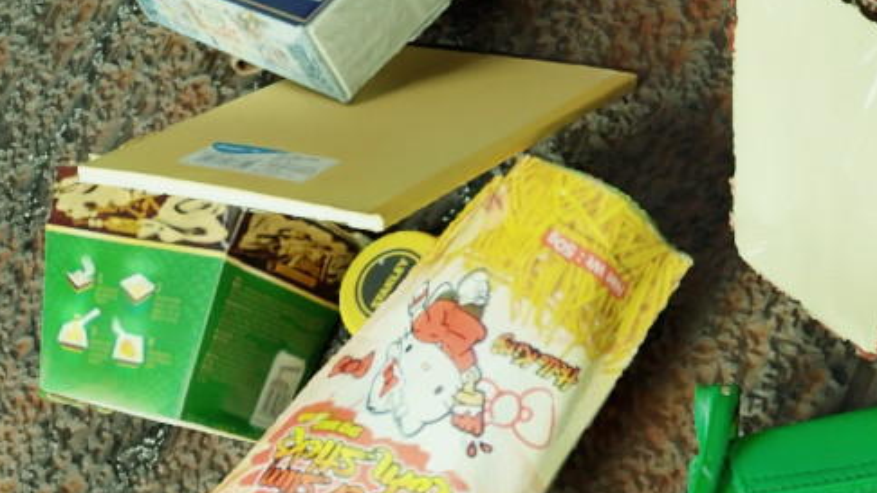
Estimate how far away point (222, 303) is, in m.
0.678
